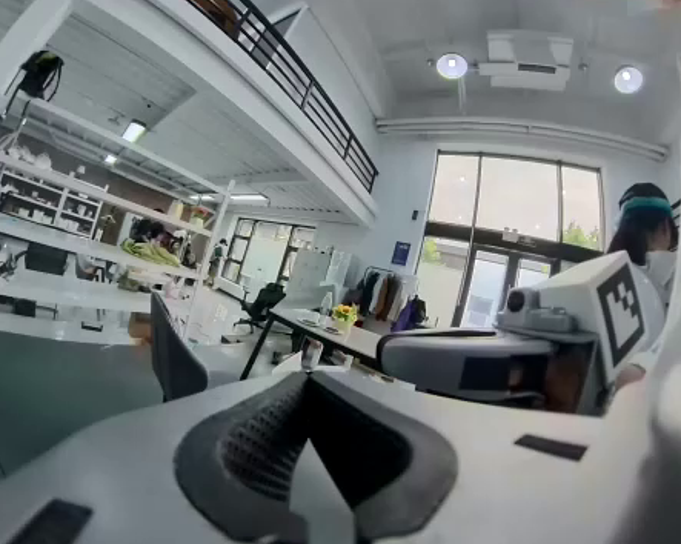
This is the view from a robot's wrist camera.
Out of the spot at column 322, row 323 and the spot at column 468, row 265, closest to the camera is the spot at column 322, row 323.
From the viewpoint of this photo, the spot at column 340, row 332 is 1.51 meters away.
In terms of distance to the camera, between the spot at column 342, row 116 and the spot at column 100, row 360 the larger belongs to the spot at column 342, row 116.
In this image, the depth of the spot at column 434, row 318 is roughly 4.38 meters.
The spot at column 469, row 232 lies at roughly 4.34 meters from the camera.
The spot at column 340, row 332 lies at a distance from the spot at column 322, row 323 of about 0.16 meters.
